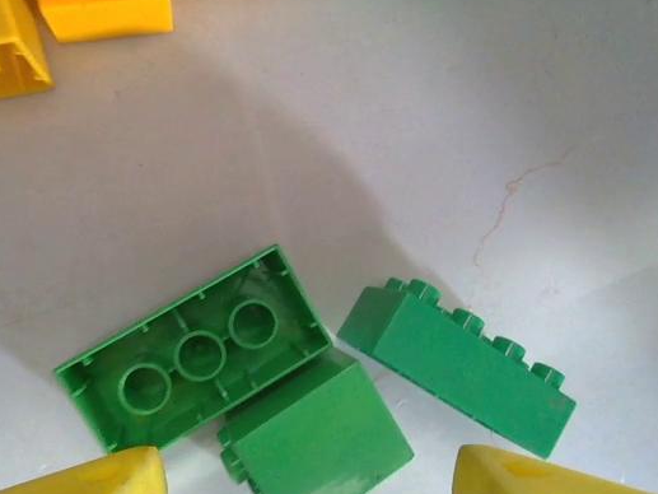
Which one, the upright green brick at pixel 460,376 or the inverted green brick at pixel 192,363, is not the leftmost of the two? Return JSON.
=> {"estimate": "the upright green brick"}
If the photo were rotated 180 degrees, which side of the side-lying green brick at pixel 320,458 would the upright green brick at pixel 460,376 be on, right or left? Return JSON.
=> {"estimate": "left"}
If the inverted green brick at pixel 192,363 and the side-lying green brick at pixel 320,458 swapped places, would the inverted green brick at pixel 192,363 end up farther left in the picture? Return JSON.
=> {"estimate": "no"}
